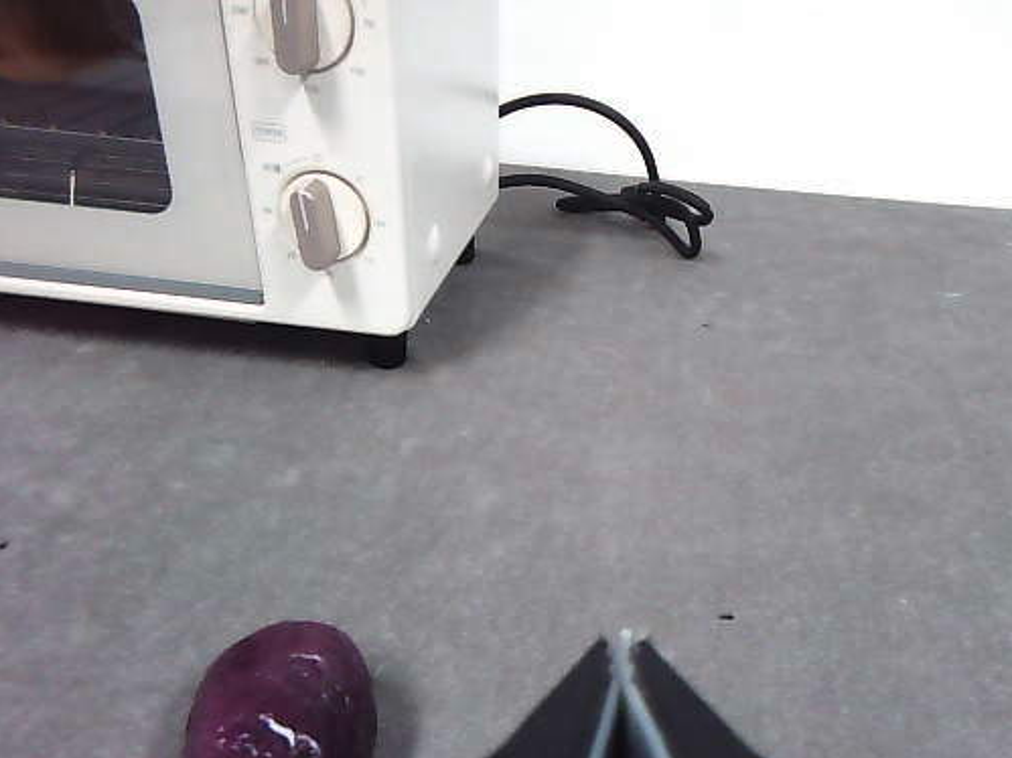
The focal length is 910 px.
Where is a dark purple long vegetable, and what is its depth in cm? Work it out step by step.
Position in the image: (280, 730)
Edge pixels: (187, 729), (374, 729)
Size in the image = 374 − 187 = 187 px
Real size ≈ 4.3 cm
Distance from the camera = focal length × real size / size in the image = 910 × 4.3 / 187 = 20.9 cm
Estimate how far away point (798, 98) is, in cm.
71.9
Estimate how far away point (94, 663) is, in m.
0.273
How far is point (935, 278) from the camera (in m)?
0.616
